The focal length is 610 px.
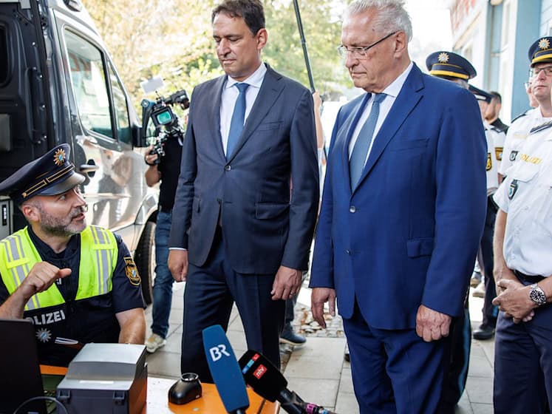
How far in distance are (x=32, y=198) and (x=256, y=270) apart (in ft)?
3.26

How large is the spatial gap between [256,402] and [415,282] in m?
0.78

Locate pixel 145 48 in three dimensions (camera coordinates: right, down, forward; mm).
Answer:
(-3449, -4201, 16025)

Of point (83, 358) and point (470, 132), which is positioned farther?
point (470, 132)

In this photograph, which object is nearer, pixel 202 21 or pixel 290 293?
pixel 290 293

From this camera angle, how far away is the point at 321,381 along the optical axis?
4.04m

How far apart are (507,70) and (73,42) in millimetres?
6345

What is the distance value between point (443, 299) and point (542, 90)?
2.04 m

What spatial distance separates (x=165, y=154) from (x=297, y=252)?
6.83 ft

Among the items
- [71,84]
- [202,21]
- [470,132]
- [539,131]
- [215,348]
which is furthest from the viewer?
[202,21]

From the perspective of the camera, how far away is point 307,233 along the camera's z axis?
8.72ft

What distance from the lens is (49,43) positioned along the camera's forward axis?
12.8ft

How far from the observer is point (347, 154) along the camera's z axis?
91.6 inches

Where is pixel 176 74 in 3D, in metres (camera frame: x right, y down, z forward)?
(-2.95, -3.94, 18.01)

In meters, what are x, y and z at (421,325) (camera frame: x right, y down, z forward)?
(0.51, 0.41, 2.14)

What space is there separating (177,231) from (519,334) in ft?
5.14

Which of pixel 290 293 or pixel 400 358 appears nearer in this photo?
pixel 400 358

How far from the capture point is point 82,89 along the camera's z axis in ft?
14.4

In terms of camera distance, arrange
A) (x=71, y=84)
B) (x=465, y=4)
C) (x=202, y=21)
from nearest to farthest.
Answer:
(x=71, y=84) → (x=465, y=4) → (x=202, y=21)

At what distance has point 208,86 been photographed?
2.99 meters

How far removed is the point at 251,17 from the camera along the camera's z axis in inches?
108

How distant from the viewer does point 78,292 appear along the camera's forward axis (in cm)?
244

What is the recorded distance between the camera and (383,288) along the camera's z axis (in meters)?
2.20
